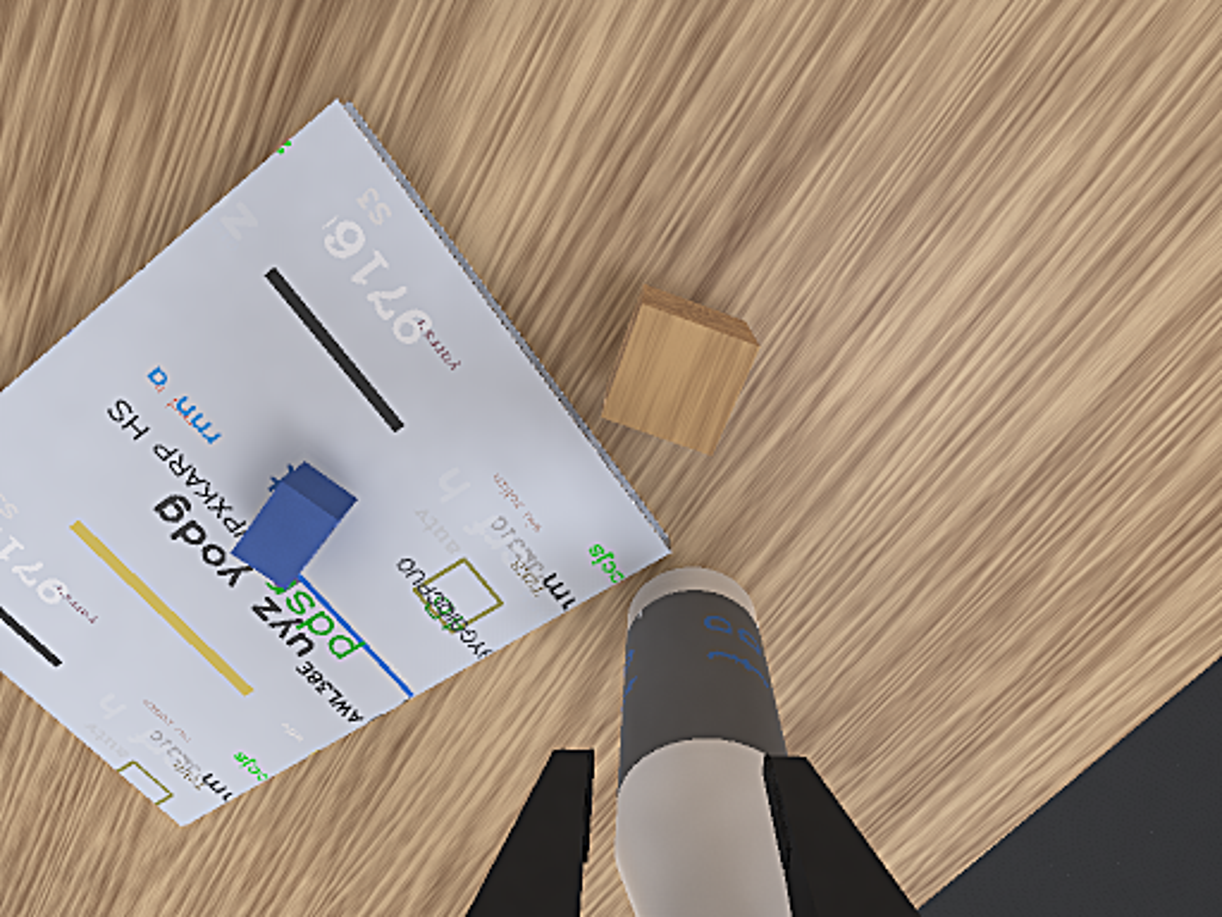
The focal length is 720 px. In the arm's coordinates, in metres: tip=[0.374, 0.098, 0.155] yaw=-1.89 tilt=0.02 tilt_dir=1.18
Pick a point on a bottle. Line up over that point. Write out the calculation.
Bottle: pixel (698, 753)
Where the gripper would land: (666, 475)
Gap right in the picture ≈ 0.007 m
Gap up in the picture ≈ -0.035 m
Picture right, in the arm's axes = (cos(yaw), sin(yaw)) = (cos(-1.89), sin(-1.89)) = (-0.314, -0.949)
Picture up, in the arm's axes = (-sin(yaw), cos(yaw)) = (0.949, -0.314)
Move = gap right × picture right + gap up × picture up = 0.007 × (-0.314, -0.949) + (-0.035) × (0.949, -0.314) = (-0.035, 0.004) m
Goal = tip + move = (0.374, 0.098) + (-0.035, 0.004) = (0.339, 0.102) m
Distance to move = √((-0.035)² + 0.004²) = 0.035 m
Lined up before the move (within 0.02 m)? 0.035 ≥ 0.02, so no
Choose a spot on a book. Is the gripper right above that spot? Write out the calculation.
Book: pixel (244, 395)
Where the gripper would land: (666, 475)
Gap right in the picture ≈ -0.137 m
Gap up in the picture ≈ 0.028 m
Picture right, in the arm's axes = (cos(yaw), sin(yaw)) = (cos(-1.89), sin(-1.89)) = (-0.314, -0.949)
Picture up, in the arm's axes = (-sin(yaw), cos(yaw)) = (0.949, -0.314)
Move = gap right × picture right + gap up × picture up = -0.137 × (-0.314, -0.949) + 0.028 × (0.949, -0.314) = (0.070, 0.121) m
Goal = tip + move = (0.374, 0.098) + (0.070, 0.121) = (0.444, 0.219) m
Distance to move = √(0.070² + 0.121²) = 0.140 m
Lined up (within 0.02 m)? 0.140 ≥ 0.02, so no
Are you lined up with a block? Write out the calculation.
Block: pixel (679, 371)
Where the gripper would land: (666, 475)
Gap right in the picture ≈ 0.001 m
Gap up in the picture ≈ 0.046 m
Picture right, in the arm's axes = (cos(yaw), sin(yaw)) = (cos(-1.89), sin(-1.89)) = (-0.314, -0.949)
Picture up, in the arm's axes = (-sin(yaw), cos(yaw)) = (0.949, -0.314)
Move = gap right × picture right + gap up × picture up = 0.001 × (-0.314, -0.949) + 0.046 × (0.949, -0.314) = (0.043, -0.015) m
Goal = tip + move = (0.374, 0.098) + (0.043, -0.015) = (0.417, 0.083) m
Distance to move = √(0.043² + (-0.015)²) = 0.046 m
Lined up (within 0.02 m)? 0.046 ≥ 0.02, so no
